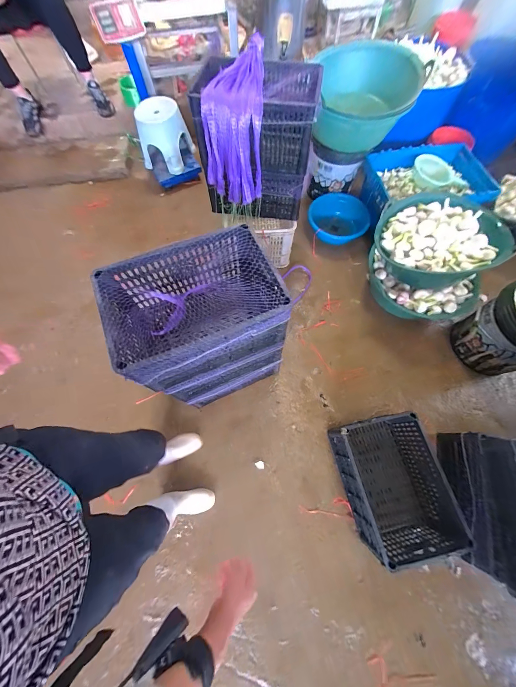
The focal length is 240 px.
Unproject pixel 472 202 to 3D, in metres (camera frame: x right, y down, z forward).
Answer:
(1.122, -0.738, 1.269)

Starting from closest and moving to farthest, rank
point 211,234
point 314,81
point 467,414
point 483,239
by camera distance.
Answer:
point 211,234
point 314,81
point 483,239
point 467,414

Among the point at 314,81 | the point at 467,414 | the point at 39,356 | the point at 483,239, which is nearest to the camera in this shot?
the point at 314,81

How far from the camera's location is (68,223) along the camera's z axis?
1.65 metres

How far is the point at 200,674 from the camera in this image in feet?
0.95

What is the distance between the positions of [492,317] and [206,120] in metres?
1.36

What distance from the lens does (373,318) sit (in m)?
1.37

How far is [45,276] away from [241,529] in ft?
5.56

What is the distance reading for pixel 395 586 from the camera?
919 millimetres

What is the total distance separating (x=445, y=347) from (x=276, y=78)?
4.520 ft

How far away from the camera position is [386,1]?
5.355 ft

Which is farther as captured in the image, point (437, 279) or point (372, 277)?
point (372, 277)

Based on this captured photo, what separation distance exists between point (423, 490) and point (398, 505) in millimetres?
121

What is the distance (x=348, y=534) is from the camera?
3.170 feet

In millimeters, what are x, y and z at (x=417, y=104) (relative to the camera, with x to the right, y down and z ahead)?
(923, -1386, 1404)

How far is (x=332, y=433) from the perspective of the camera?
1.05 m

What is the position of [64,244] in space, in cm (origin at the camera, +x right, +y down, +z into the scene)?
(-130.6, -67.2, 163.6)

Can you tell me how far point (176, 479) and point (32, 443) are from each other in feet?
2.50

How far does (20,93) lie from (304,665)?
3344 millimetres

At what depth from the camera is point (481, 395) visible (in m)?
1.17

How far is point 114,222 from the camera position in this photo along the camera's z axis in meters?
1.65

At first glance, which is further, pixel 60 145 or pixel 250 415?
pixel 60 145
